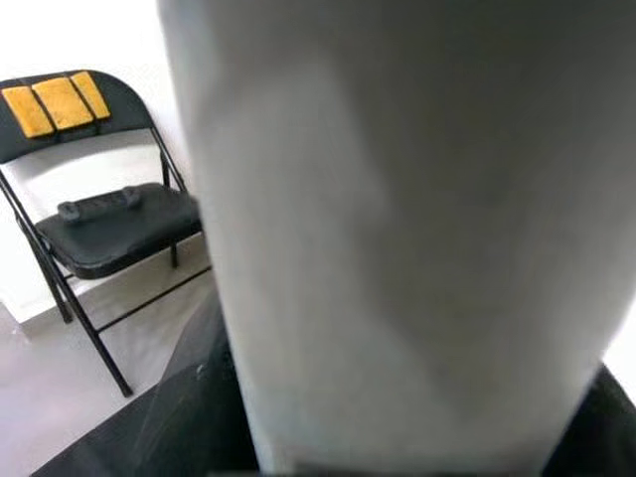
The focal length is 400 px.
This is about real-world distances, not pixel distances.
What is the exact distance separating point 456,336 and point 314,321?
0.019 meters

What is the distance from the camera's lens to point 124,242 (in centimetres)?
90.3

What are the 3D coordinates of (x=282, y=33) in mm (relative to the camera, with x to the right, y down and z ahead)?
(-4, -21, 42)

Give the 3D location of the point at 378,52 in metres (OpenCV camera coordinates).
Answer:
(0.006, -0.019, 0.041)

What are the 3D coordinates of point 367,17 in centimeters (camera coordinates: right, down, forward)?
(0.5, -2.2, 4.0)

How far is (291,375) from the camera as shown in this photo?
60 millimetres

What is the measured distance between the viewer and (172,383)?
61 millimetres

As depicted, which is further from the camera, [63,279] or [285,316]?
[63,279]

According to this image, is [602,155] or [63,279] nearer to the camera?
[602,155]

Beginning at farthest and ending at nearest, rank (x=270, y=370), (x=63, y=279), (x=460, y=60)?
(x=63, y=279), (x=270, y=370), (x=460, y=60)

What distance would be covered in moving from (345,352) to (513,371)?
0.023m

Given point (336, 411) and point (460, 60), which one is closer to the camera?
point (460, 60)

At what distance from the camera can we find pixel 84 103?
1.054 meters

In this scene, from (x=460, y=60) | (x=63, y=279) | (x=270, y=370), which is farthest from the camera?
(x=63, y=279)

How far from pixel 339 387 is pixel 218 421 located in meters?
0.020

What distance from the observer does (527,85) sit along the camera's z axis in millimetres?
41

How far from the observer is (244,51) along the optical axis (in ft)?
0.146

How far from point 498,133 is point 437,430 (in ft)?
0.144

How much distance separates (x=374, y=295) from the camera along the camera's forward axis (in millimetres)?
51

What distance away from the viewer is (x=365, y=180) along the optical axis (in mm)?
46

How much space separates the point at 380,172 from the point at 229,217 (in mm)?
21

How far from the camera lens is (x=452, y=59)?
0.041m
